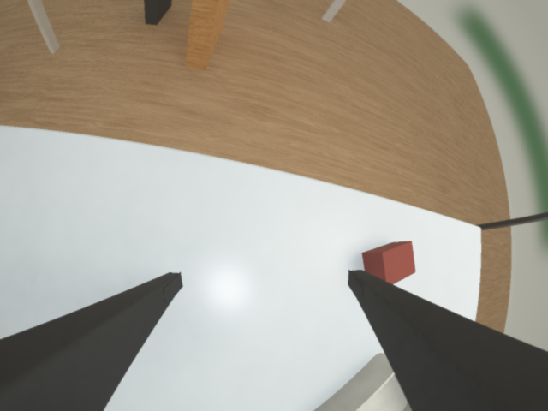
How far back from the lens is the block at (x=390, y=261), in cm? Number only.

16.8

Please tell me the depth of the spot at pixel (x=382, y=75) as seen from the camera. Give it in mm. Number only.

1664

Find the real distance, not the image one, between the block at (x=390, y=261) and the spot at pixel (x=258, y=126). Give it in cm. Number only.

110.2

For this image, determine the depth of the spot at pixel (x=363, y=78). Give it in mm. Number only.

1551

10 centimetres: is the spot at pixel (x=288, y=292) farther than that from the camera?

yes

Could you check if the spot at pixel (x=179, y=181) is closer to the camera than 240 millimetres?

yes

